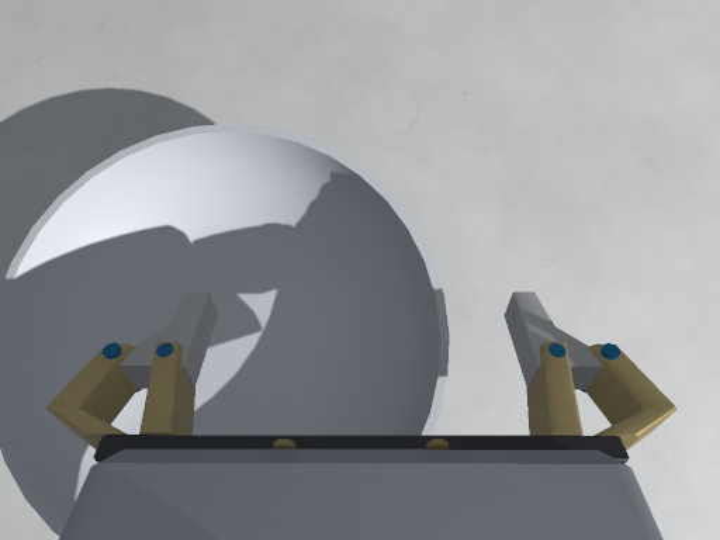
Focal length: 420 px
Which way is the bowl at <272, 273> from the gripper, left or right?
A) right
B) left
B)
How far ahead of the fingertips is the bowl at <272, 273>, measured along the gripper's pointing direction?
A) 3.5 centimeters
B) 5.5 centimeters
A)
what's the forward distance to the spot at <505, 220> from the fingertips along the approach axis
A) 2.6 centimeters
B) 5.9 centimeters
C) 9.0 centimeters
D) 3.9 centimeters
B)
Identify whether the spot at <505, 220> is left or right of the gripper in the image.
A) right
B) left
A)
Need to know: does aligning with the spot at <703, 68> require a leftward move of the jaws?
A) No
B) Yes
A)
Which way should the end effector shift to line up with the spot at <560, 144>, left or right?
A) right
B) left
A)
